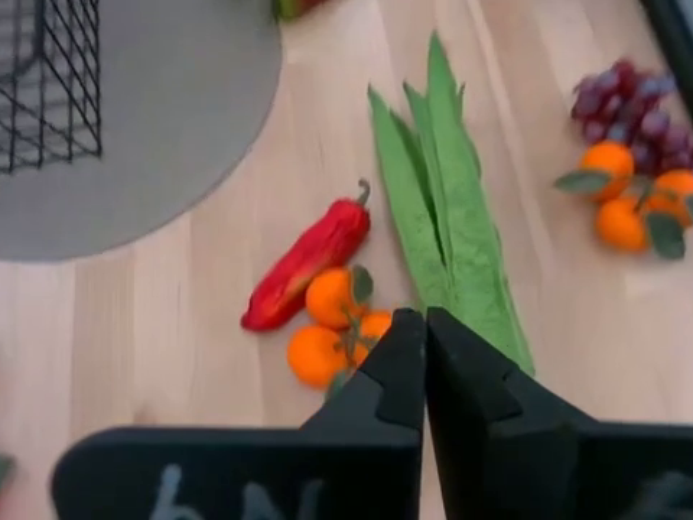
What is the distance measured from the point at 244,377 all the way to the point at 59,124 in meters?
0.282

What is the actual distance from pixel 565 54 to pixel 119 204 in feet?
1.333

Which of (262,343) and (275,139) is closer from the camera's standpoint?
(262,343)

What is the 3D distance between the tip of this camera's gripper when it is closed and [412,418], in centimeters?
4.9

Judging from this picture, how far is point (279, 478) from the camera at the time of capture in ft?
0.115

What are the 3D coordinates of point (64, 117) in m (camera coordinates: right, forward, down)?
(-0.248, 0.420, -0.125)

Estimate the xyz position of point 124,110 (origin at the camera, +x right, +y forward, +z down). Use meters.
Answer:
(-0.194, 0.417, -0.131)

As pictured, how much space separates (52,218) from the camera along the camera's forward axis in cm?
38.7

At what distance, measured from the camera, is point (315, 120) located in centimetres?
40.2

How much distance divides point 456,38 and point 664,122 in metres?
0.191

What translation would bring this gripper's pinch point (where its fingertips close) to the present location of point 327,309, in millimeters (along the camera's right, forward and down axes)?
(-28, 206, 15)

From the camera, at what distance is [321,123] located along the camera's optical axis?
0.401 metres

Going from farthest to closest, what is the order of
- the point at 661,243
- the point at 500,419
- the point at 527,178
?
the point at 527,178
the point at 661,243
the point at 500,419

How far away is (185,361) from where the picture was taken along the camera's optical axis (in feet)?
1.124

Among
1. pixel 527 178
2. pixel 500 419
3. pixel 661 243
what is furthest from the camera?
pixel 527 178

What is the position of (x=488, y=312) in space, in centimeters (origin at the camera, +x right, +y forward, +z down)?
(8.7, 28.3, 3.2)

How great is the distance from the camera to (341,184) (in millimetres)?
381

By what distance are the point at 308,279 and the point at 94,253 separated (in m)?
0.177

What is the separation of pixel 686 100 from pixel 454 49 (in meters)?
0.202

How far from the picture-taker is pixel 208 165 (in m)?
0.393

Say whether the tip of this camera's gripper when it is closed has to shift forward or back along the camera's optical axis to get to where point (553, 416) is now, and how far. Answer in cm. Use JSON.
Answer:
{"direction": "back", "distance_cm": 4.9}

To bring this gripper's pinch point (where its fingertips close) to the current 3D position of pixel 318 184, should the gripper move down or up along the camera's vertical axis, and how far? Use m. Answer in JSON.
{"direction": "up", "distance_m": 0.080}

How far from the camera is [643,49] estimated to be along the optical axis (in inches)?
15.95

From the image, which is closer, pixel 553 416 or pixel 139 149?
pixel 553 416

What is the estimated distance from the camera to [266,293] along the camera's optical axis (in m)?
0.331

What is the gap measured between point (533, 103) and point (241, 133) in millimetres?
251

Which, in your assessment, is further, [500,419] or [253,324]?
[253,324]
